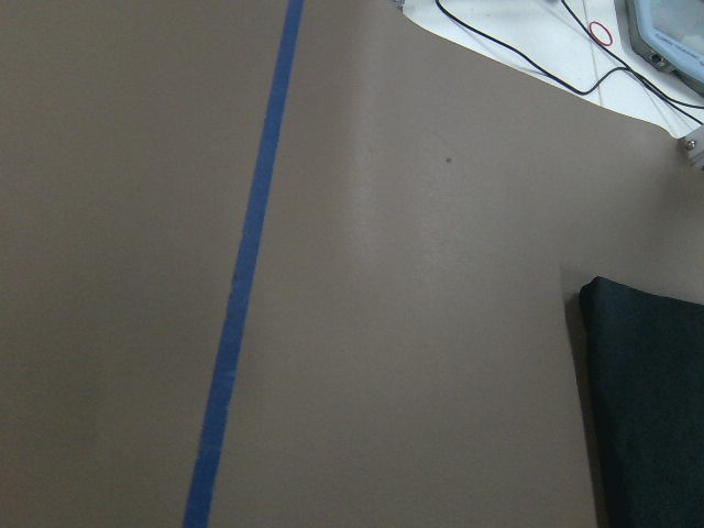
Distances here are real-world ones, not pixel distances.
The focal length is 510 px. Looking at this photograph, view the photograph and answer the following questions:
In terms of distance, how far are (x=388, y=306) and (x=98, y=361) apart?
148 millimetres

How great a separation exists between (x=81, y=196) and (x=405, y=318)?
17.7 centimetres

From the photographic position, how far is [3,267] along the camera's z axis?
0.22 m

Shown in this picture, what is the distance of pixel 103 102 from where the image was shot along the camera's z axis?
267 millimetres

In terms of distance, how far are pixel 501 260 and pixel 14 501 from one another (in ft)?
0.92

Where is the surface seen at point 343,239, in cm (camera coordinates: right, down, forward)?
(-0.5, -1.6, 29.3)

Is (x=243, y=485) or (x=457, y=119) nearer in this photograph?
(x=243, y=485)

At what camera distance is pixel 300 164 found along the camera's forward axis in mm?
301

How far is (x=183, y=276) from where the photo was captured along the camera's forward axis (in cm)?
24.9

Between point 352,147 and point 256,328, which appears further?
point 352,147

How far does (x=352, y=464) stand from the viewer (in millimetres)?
247

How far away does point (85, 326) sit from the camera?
0.738 feet

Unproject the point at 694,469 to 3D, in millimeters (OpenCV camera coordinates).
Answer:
(220, 130, 327)

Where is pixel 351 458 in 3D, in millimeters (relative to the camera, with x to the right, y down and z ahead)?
(-1, 93, 248)

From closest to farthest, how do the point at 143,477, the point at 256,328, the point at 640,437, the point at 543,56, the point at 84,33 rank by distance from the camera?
the point at 143,477 → the point at 256,328 → the point at 84,33 → the point at 640,437 → the point at 543,56

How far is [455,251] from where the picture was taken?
1.055 feet

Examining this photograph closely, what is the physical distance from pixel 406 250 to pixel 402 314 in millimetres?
41

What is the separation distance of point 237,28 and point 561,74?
1.519 feet

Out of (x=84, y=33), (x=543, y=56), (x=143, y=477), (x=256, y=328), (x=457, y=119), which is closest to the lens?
(x=143, y=477)

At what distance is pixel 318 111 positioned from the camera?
32.1cm

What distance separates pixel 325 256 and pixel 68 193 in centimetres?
13.0

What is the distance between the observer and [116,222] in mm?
247

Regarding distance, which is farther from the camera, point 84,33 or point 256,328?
point 84,33
